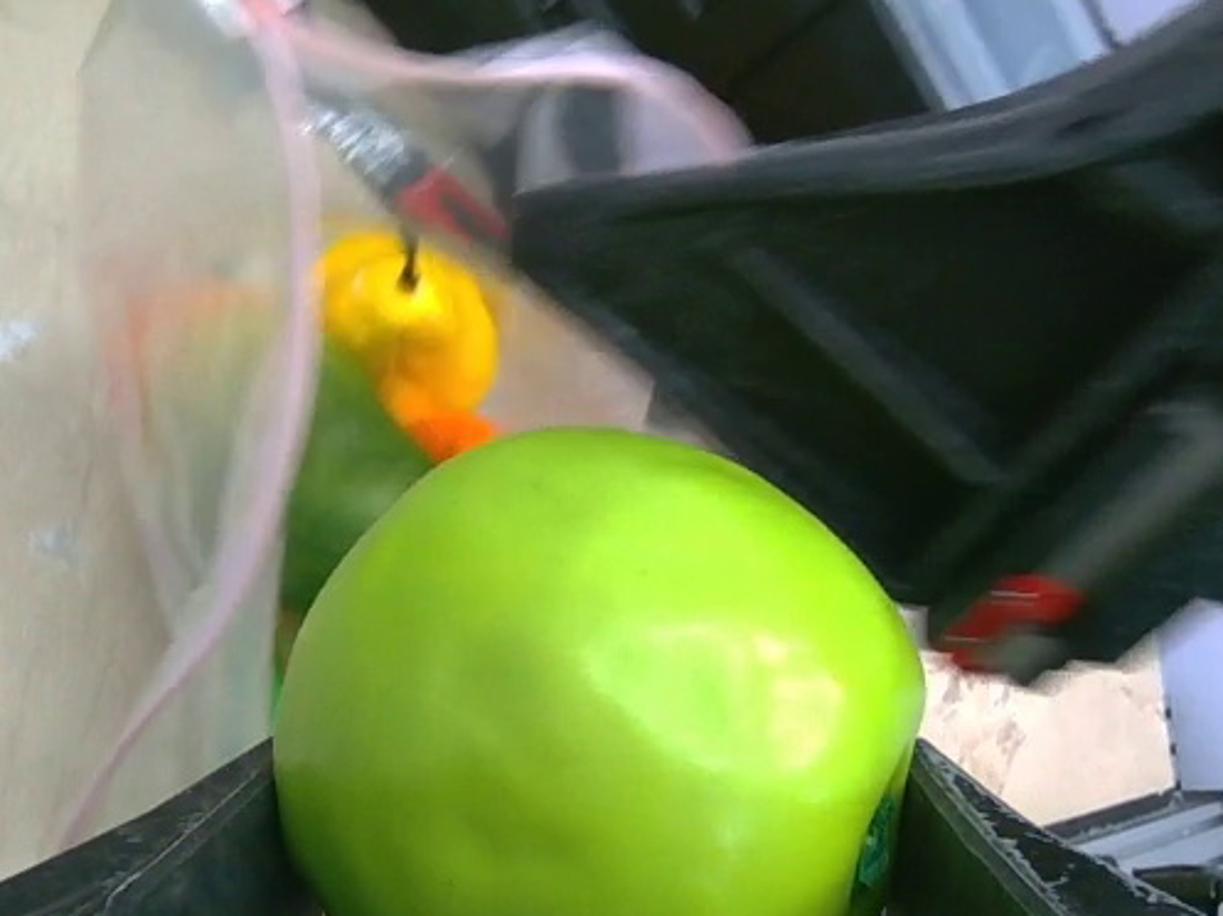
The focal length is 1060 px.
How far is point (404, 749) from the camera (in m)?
0.105
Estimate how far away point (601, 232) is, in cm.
15.3
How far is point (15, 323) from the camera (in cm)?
35.5
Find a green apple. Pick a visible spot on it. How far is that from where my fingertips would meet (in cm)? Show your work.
Where the fingertips would meet: at (610, 749), depth ≈ 14.8 cm
Green apple: at (601, 698), depth ≈ 10.2 cm
Ahead = object depth − fingertip depth = 10.2 − 14.8 = -4.6 cm
Right of the fingertips ≈ 0.1 cm
Down from the fingertips ≈ -1.2 cm
Total distance = √(ahead² + right² + down²) = √((-4.6)² + 0.1² + (-1.2)²) = 4.8 cm
